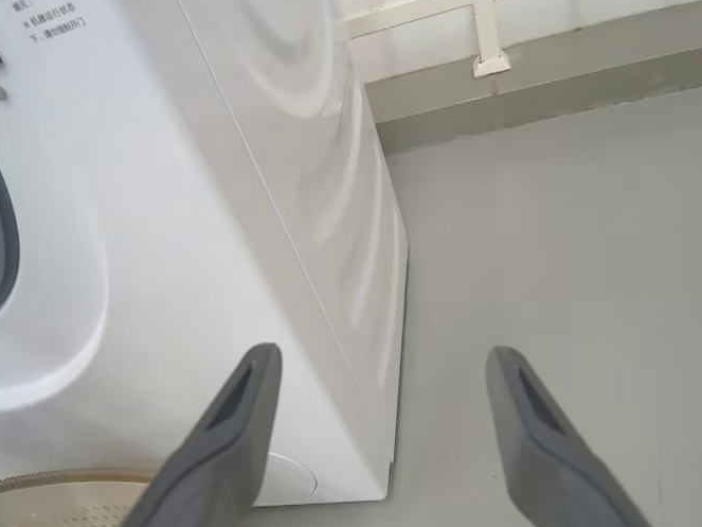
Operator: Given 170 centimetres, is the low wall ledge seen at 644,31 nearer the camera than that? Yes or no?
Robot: Yes.
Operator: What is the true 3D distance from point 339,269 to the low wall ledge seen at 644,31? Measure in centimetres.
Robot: 86.5
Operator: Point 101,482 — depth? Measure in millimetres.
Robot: 460
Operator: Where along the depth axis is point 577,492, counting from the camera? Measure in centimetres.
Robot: 7.3
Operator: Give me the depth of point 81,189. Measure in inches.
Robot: 11.5
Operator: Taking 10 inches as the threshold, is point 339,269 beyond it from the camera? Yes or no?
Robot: Yes.
